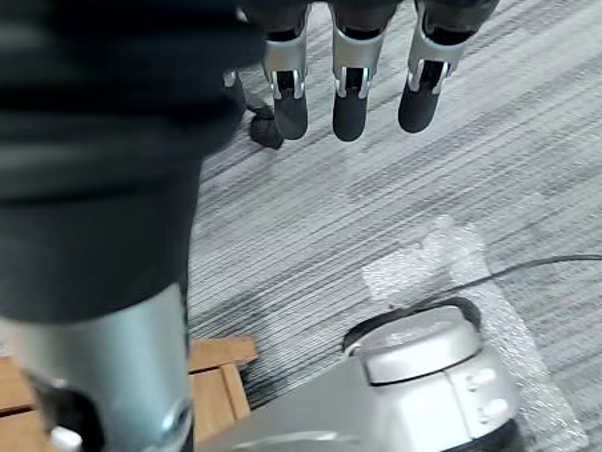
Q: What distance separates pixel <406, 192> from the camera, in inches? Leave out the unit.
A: 25.2
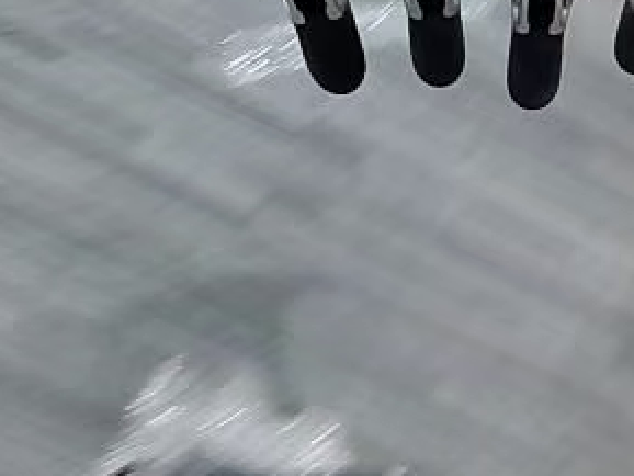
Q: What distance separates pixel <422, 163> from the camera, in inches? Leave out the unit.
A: 26.3
